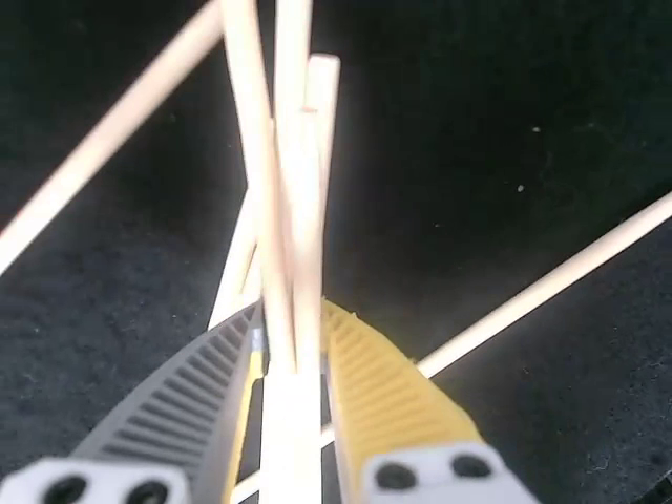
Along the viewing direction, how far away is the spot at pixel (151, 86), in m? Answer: Roughly 0.111 meters
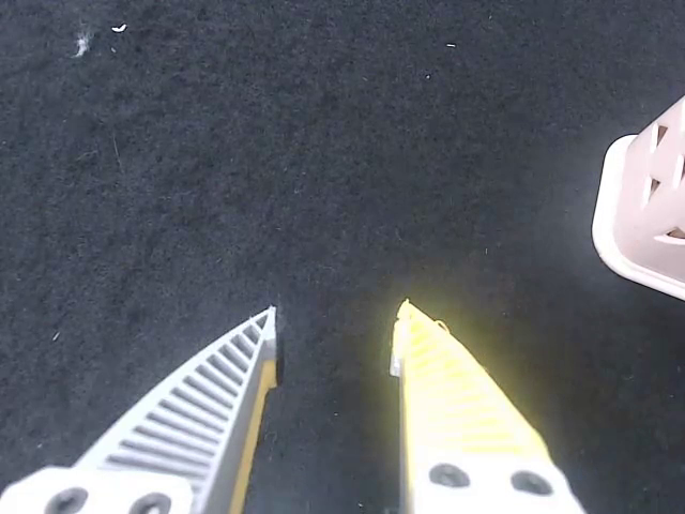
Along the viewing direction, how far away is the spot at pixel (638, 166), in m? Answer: Roughly 0.198 meters
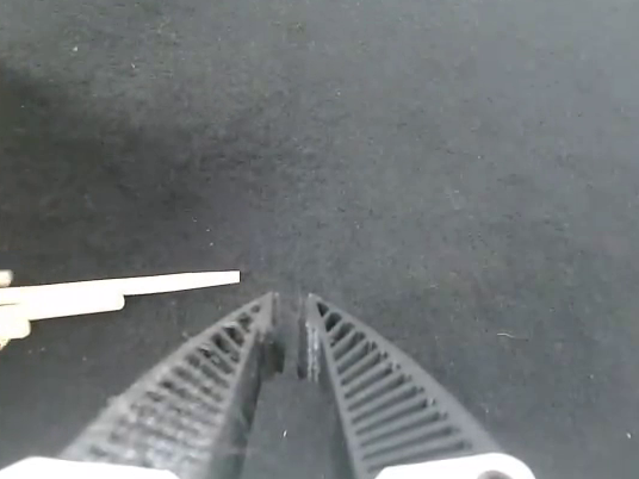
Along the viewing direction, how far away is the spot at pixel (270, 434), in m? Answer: Roughly 0.169 meters
